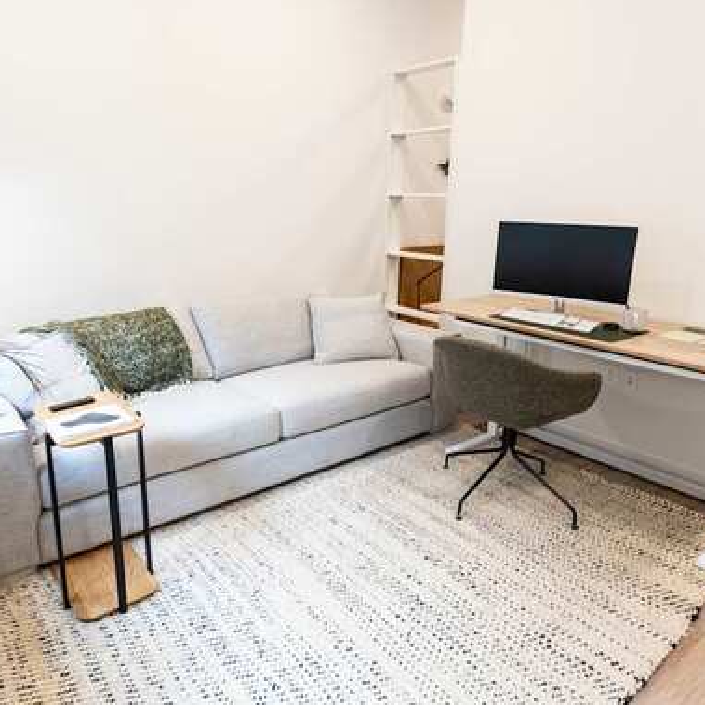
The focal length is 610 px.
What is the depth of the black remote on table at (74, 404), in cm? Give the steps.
Endpoints: (47, 409), (95, 398)
True size ~ 16.9 cm
Size in the image = sqrt((95 - 47)**2 + (409 - 398)**2) = 49 px
Distance from the camera = focal length * true size / size in the image = 610 * 16.9 / 49 = 210.4 cm
